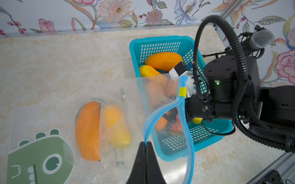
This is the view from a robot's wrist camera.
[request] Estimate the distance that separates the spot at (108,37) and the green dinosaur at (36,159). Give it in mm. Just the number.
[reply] 435
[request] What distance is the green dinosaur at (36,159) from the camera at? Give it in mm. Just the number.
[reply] 273
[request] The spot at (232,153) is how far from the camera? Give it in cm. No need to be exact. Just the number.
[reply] 40
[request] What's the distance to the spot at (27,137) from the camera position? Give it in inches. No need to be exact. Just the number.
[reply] 11
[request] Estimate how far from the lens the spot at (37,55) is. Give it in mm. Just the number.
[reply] 357
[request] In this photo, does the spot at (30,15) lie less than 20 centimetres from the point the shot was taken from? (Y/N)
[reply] N.
